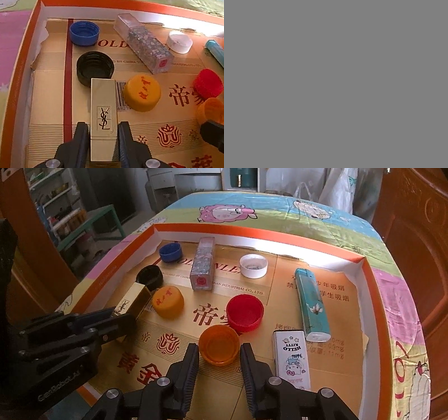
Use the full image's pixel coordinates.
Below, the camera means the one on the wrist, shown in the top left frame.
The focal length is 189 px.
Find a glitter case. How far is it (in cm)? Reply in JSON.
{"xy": [143, 47], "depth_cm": 17.2}
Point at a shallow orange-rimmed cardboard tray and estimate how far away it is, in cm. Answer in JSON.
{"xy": [23, 61], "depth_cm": 13.7}
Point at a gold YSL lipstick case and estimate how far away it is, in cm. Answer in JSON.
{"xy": [103, 119], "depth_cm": 11.9}
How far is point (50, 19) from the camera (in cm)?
20.7
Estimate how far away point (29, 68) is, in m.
0.152
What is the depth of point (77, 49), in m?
0.182
